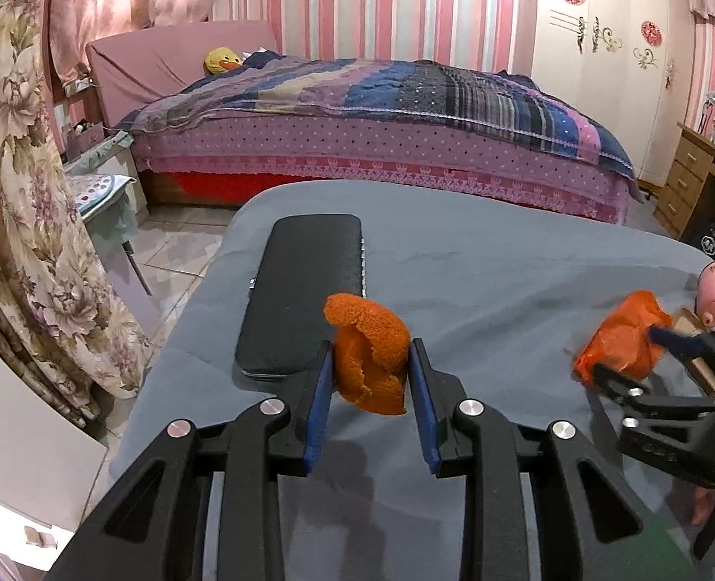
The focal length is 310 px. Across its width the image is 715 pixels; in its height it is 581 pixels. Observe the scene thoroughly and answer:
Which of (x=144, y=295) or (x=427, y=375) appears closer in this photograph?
(x=427, y=375)

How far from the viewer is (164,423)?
15.5 cm

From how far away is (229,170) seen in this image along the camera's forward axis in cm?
106.7

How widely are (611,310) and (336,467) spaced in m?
0.252

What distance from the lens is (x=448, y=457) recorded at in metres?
0.062

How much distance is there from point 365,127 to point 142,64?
55.96 inches

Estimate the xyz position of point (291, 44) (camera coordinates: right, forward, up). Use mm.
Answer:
(-656, 2216, 2312)

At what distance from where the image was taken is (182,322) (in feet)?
0.702

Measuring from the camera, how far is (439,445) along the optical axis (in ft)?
0.216

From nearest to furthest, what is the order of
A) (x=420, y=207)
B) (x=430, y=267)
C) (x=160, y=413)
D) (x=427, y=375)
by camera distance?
(x=427, y=375), (x=160, y=413), (x=430, y=267), (x=420, y=207)

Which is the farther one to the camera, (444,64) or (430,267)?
(444,64)

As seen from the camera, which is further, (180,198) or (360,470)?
(180,198)

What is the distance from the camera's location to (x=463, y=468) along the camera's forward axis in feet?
0.207

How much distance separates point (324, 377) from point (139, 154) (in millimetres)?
1557

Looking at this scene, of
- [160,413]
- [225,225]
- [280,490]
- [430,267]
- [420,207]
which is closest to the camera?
[280,490]

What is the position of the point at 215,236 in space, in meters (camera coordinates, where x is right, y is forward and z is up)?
(-0.589, 1.183, 0.215)

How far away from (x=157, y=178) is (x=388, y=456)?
1556mm

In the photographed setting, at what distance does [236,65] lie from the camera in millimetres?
1591

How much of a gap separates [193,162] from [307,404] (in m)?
1.312

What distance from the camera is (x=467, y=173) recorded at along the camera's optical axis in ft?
2.906

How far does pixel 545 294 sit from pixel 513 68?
2.824 meters

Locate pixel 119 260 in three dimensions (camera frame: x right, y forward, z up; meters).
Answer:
(-0.642, 0.652, 0.070)

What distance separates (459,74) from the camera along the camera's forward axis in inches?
47.94
